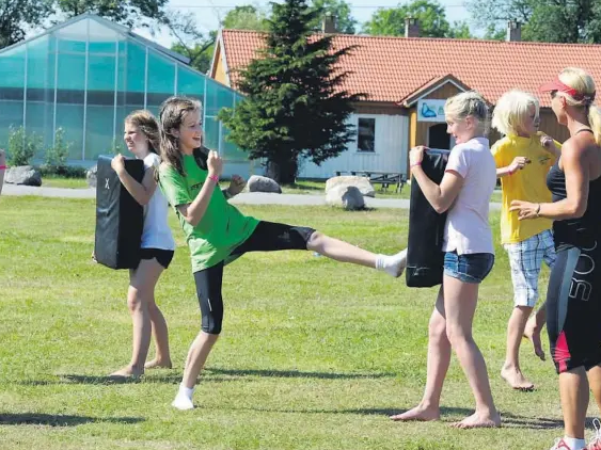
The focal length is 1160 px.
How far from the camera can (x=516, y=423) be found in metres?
6.93

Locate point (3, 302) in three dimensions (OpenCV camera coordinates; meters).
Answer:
(-3.26, 0.85, 12.71)

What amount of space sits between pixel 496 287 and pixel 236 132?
1095 inches

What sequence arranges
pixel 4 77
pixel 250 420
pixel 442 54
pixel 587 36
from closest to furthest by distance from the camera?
1. pixel 250 420
2. pixel 4 77
3. pixel 442 54
4. pixel 587 36

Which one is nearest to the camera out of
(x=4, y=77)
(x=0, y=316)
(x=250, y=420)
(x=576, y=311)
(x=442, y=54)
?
(x=576, y=311)

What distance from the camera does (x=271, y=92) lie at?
41.4 m

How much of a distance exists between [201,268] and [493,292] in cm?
822

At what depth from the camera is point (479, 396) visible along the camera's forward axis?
264 inches

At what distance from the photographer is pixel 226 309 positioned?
12570 mm

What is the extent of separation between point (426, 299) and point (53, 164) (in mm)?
30389

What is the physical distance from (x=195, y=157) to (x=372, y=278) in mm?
8948

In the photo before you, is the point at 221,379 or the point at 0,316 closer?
the point at 221,379

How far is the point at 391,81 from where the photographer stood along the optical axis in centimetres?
5243

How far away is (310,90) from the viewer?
41.6 meters

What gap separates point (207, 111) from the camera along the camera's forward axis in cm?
4393

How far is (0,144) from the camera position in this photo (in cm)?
4286

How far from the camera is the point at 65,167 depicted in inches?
1668

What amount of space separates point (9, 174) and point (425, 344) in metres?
27.9

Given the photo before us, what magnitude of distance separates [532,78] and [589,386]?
48959 millimetres

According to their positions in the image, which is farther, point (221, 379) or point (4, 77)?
point (4, 77)

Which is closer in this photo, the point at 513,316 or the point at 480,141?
the point at 480,141

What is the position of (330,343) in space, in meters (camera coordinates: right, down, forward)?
(0.26, 1.05, 10.28)

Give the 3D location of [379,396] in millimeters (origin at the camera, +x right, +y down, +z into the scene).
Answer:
(537, 1165, 7895)
